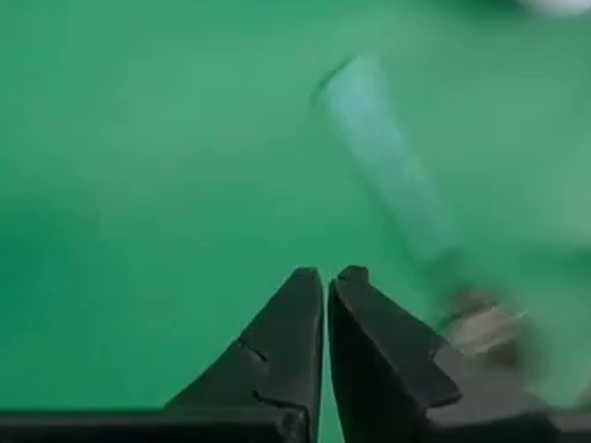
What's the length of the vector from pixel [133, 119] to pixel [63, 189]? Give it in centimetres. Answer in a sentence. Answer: They're about 3.4 centimeters apart.
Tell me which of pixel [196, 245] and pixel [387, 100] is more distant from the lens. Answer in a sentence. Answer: It's pixel [387, 100].
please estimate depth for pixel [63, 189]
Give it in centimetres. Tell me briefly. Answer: 18.2 centimeters, roughly.
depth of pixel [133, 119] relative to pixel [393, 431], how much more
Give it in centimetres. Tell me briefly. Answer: About 12.4 centimeters further away.
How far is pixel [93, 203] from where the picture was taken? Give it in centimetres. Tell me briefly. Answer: 18.8 centimeters or so.
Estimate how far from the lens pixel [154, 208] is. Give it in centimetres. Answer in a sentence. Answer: I'd say 20.1 centimeters.
